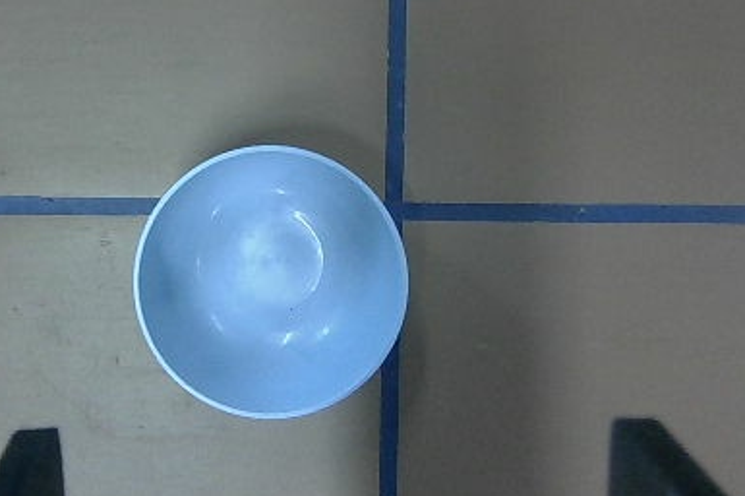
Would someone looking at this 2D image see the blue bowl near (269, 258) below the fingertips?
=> no
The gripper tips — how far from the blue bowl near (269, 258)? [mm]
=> 333mm
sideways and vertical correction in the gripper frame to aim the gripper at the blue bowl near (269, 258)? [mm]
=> left 8mm, down 53mm
